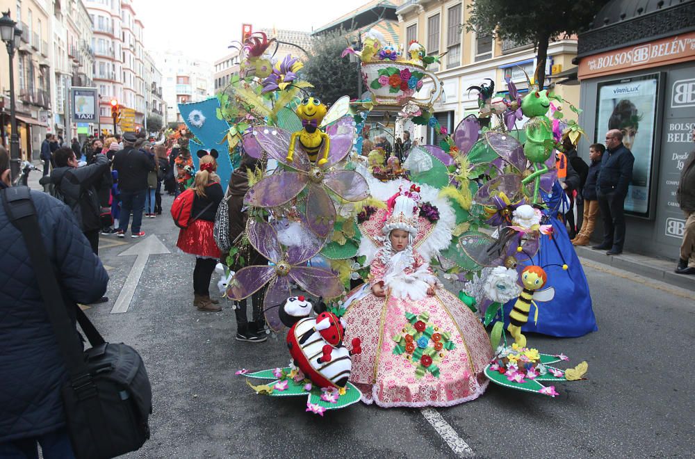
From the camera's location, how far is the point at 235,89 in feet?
14.4

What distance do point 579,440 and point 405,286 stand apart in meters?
1.52

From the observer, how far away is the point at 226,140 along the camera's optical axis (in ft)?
20.7

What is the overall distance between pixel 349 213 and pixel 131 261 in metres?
5.54

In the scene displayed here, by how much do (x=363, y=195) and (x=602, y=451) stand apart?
2302mm

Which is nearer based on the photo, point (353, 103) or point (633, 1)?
point (353, 103)

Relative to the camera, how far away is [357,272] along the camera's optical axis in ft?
14.4

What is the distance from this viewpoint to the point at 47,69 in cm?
3581

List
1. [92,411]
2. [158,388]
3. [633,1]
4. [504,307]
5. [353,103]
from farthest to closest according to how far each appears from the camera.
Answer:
[633,1]
[353,103]
[504,307]
[158,388]
[92,411]

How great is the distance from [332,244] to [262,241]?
0.56 m

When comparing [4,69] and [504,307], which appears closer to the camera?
[504,307]

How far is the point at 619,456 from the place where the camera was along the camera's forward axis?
10.3 ft

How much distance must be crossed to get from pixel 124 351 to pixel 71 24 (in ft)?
179

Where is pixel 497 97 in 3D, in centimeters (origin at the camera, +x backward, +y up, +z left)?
(-535, 134, -152)

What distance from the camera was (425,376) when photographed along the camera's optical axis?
12.0 feet

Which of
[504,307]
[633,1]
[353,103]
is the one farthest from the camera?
[633,1]

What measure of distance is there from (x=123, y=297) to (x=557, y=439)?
17.3 feet

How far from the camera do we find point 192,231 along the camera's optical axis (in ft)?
19.3

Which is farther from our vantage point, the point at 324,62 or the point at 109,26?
the point at 109,26

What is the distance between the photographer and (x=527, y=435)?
11.0 ft

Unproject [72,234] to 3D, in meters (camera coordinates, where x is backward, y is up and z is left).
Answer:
(-2.10, -0.02, 1.09)

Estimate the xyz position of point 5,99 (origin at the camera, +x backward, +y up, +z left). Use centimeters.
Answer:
(-2627, 645, 1700)

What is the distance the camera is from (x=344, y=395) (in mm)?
3490
